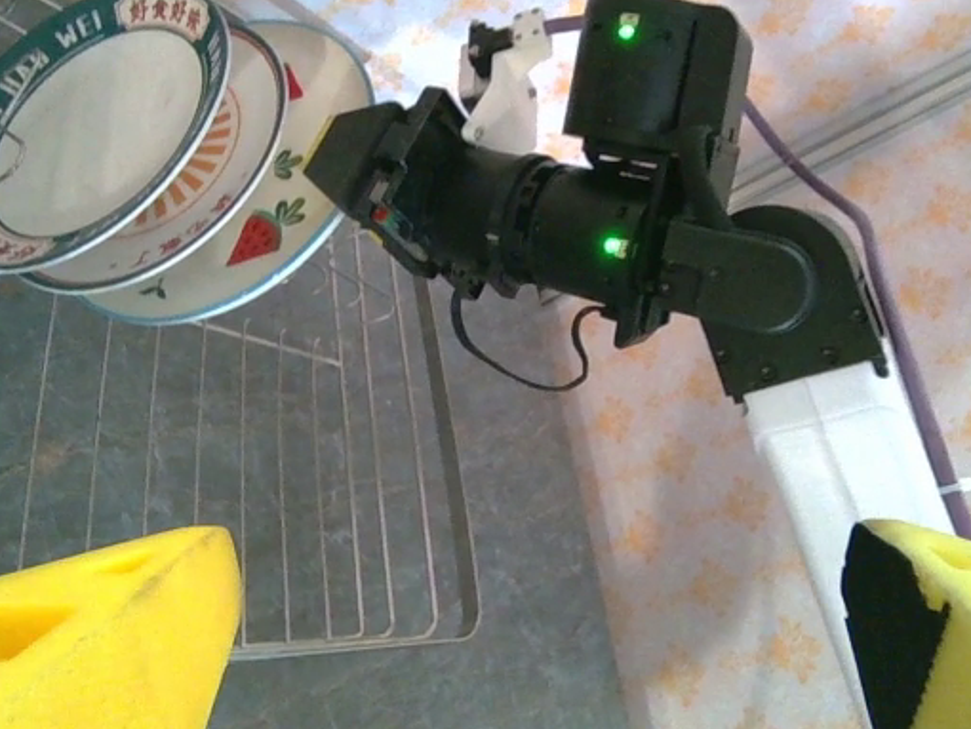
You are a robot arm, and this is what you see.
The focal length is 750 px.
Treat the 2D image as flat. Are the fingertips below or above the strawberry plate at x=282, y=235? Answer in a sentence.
In the 2D image, the fingertips are below the strawberry plate at x=282, y=235.
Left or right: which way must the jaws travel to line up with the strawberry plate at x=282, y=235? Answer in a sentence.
From the hand's current position, the strawberry plate at x=282, y=235 is to the left.
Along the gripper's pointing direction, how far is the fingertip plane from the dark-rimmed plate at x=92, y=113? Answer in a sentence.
In the gripper's forward direction, the gap from the tips to the dark-rimmed plate at x=92, y=113 measures 31.9 centimeters.
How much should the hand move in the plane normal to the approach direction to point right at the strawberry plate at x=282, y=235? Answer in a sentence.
The sideways and vertical offset from the gripper's axis to the strawberry plate at x=282, y=235 is 13.6 centimeters to the left and 7.6 centimeters down.
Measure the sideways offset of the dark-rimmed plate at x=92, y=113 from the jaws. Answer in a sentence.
Measured left/right from the fingertips, the dark-rimmed plate at x=92, y=113 sits 23.7 centimeters to the left.
